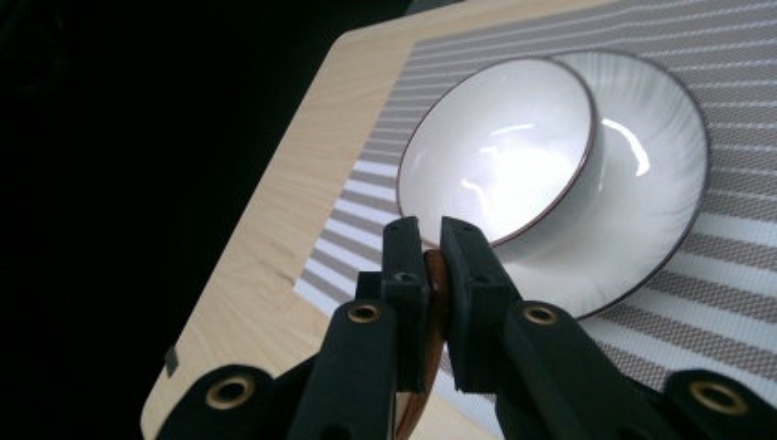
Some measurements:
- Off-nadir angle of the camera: 49°
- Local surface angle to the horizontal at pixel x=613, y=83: 48°
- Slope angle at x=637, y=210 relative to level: 6°
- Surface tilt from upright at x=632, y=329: 90°
